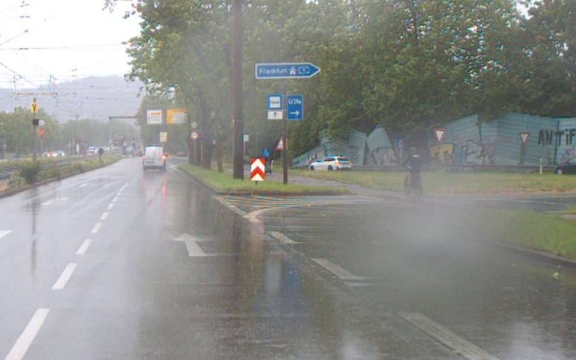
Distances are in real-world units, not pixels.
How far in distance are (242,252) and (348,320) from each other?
4.77 meters

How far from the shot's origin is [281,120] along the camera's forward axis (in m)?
45.0

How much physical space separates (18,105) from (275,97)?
12598 mm

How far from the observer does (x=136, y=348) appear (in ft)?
29.7

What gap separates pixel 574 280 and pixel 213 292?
28490 millimetres

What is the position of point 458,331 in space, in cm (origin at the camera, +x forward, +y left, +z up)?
(1047, -149, -127)

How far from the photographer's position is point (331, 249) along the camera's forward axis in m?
44.9

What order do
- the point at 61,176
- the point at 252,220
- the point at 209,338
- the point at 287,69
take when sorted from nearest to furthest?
the point at 209,338, the point at 252,220, the point at 287,69, the point at 61,176

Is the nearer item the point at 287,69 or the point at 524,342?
the point at 524,342

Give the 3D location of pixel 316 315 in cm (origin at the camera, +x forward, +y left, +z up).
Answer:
(4514, -106, -495)

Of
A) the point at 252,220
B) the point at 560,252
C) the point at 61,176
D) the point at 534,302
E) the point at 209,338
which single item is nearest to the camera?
the point at 209,338

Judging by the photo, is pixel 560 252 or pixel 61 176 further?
pixel 61 176

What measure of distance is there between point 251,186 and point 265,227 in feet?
5.07

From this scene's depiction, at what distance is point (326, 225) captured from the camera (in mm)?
44995

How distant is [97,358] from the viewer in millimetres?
8403

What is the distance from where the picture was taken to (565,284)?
57.0 feet

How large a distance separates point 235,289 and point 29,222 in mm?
11130

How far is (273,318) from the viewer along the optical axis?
45048mm

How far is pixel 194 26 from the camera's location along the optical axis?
57255mm

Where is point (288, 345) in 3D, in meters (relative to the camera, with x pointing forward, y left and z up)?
(44.92, 0.02, -6.05)

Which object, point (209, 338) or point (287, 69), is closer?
point (209, 338)

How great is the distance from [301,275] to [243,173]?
5.61m

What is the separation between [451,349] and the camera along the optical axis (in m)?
9.57
